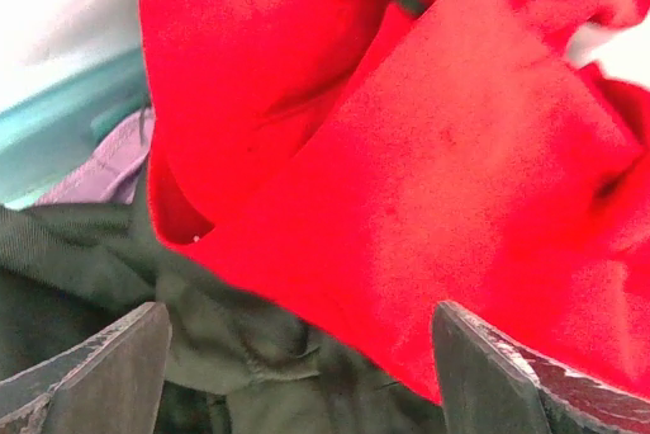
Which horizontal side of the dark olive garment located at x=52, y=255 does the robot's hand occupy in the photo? right
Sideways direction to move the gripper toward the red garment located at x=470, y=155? right
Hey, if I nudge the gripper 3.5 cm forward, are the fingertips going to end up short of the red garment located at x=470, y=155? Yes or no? yes
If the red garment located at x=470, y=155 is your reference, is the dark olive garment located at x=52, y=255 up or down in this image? down
